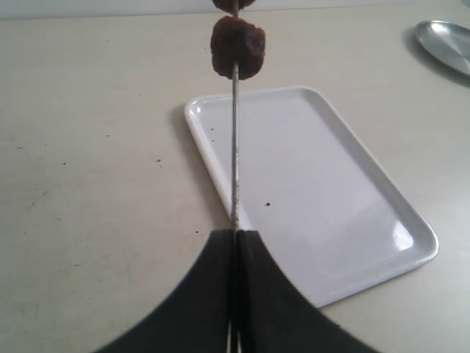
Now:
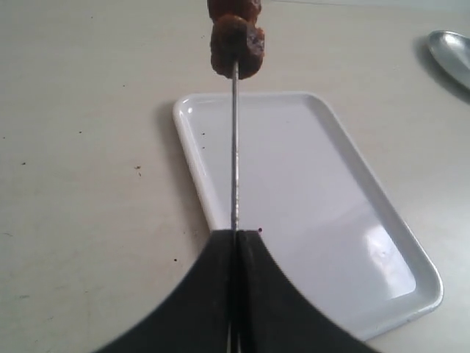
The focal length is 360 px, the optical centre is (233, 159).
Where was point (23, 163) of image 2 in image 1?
[64, 163]
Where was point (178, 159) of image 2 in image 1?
[193, 152]
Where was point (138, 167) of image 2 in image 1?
[158, 160]
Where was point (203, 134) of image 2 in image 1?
[212, 129]
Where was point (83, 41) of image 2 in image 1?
[103, 62]
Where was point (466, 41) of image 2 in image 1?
[454, 27]
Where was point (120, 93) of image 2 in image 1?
[138, 101]
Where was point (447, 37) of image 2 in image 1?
[434, 25]
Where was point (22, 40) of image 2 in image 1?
[52, 66]
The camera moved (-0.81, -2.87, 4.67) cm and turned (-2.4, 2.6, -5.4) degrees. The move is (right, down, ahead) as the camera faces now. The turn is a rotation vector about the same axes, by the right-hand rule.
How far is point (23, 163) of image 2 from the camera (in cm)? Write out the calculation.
Same point in image 1: (64, 163)
Lens distortion: small
Corrected for the turn = (64, 163) rotated by (2.4, -2.6, 5.4) degrees = (44, 131)
Shift in y = 131 − 163 = -32 px
Pixels from centre = 131 − 159 = -28 px
Depth = (focal length × move down − pixels from centre × move ahead) ÷ shift = (360 × (-2.87) − (-28) × 4.67) ÷ (-32) = (-1033.2 − (-130.76)) ÷ (-32) = -902.44 ÷ (-32) = 28.2 cm
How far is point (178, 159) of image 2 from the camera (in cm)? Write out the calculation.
Same point in image 1: (193, 152)
Lens distortion: small
Corrected for the turn = (193, 152) rotated by (2.4, -2.6, 5.4) degrees = (178, 132)
Shift in y = 132 − 159 = -27 px
Pixels from centre = 132 − 159 = -27 px
Depth = (focal length × move down − pixels from centre × move ahead) ÷ shift = (360 × (-2.87) − (-27) × 4.67) ÷ (-27) = (-1033.2 − (-126.09)) ÷ (-27) = -907.11 ÷ (-27) = 33.6 cm
